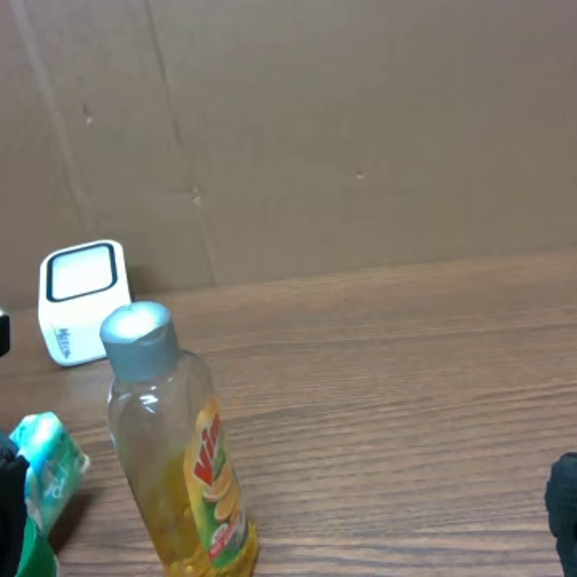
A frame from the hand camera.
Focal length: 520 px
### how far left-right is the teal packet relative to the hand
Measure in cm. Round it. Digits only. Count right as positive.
-15

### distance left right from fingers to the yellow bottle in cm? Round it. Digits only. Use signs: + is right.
-6

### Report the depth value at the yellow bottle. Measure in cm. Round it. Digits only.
23

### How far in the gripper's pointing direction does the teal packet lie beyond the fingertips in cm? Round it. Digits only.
17

